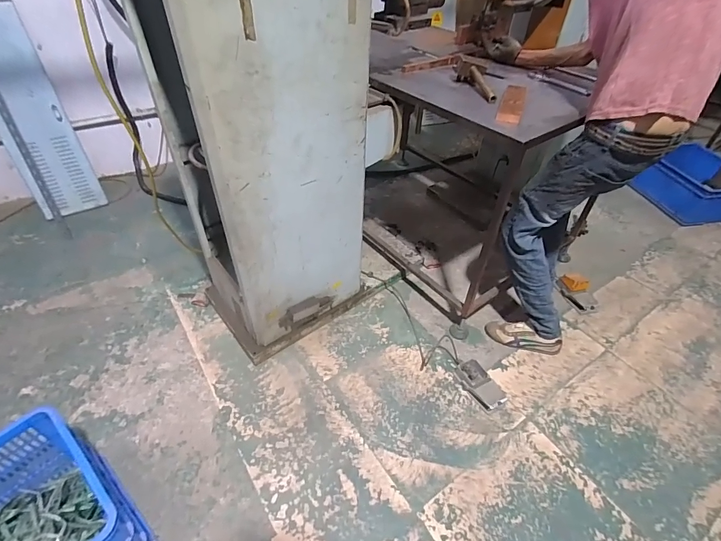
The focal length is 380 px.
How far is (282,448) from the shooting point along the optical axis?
1183mm

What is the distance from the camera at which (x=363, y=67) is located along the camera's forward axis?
0.999 metres

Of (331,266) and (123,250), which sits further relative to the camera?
(123,250)

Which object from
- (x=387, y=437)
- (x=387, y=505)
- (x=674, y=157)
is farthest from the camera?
(x=674, y=157)

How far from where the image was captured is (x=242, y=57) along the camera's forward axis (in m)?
0.800

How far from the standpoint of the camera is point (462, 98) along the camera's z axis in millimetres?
1218

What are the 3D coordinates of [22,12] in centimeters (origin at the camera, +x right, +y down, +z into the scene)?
(-150.6, -114.9, 168.7)

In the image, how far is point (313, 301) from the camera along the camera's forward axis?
1.412 meters

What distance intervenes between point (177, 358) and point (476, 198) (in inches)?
67.35

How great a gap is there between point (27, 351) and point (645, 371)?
2.284 meters

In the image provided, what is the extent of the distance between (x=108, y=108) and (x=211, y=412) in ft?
6.289

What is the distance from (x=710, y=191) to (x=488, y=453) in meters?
1.950

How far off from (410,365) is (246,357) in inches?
24.13

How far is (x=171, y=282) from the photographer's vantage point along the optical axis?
67.47 inches

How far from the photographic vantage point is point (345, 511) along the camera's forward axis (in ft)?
3.486

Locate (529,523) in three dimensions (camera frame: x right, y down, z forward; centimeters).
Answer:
(46.5, 69.5, 104.2)

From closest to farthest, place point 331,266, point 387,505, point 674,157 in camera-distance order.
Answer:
point 387,505 < point 331,266 < point 674,157

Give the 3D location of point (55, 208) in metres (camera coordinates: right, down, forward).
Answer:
(-1.539, -0.312, 1.910)

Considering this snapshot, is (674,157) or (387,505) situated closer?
(387,505)

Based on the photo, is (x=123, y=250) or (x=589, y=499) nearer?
(x=589, y=499)

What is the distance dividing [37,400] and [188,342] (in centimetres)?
49.6

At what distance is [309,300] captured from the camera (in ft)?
4.584

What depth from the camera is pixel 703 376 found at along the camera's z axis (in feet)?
4.561
